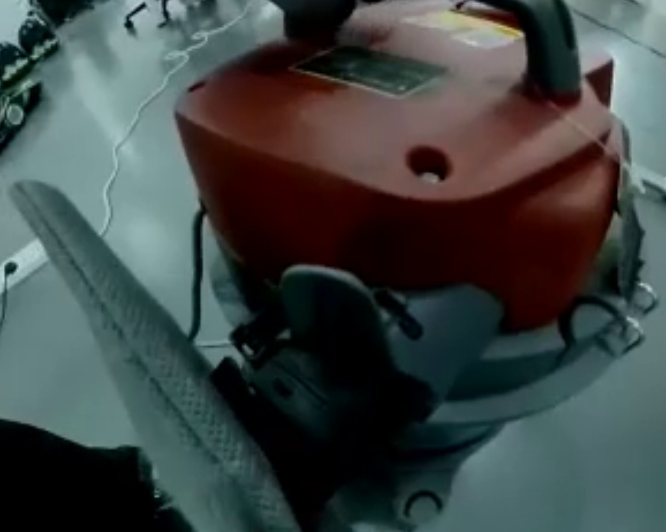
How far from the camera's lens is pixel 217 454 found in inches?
3.72

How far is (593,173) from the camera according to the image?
123 millimetres

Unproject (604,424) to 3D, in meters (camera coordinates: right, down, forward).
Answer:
(0.419, 0.209, 0.422)

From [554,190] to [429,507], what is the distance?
35.9 cm

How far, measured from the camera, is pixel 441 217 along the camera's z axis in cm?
10.6

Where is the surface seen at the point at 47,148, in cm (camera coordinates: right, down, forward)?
(-118.5, -58.3, 126.0)

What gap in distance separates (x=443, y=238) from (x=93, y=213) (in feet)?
3.446

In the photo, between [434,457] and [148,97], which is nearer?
[434,457]

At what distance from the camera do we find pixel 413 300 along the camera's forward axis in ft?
0.395

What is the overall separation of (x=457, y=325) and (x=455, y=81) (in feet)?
0.322

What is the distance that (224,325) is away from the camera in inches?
23.55

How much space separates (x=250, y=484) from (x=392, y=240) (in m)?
0.089

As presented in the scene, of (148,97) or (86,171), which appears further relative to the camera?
(148,97)

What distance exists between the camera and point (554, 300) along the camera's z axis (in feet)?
0.466

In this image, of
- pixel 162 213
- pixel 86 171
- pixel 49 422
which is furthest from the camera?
pixel 86 171

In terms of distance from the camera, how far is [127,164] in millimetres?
990

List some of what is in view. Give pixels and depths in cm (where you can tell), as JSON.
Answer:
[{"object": "dark inlet fitting", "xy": [344, 342], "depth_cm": 11.0}, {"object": "dust bag", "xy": [162, 365]}]

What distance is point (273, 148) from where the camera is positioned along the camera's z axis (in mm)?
120
